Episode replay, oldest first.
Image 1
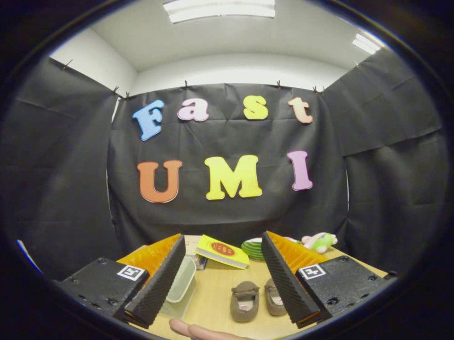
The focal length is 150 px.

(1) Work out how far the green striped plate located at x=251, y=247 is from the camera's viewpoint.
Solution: 62.7 cm.
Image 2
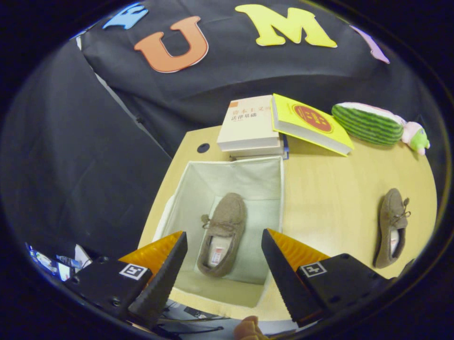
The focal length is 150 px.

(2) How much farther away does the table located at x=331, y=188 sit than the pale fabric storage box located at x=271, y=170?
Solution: 5.2 cm.
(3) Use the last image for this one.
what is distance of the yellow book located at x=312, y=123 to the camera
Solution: 34.4 cm.
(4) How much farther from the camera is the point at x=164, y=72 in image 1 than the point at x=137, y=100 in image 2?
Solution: 66.8 cm.
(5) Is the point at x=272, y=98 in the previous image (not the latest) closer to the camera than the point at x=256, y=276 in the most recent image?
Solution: No.
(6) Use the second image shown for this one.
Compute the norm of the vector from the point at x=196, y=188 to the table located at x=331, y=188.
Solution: 34.0 cm.
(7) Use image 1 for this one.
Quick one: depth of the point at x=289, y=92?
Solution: 109.9 cm.
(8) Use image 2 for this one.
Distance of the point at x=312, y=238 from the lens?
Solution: 26.7 cm.
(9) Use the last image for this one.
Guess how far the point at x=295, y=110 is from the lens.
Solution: 37.4 cm.
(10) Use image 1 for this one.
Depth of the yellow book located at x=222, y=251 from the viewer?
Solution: 61.0 cm.
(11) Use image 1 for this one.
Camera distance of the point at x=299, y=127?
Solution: 100.8 cm.
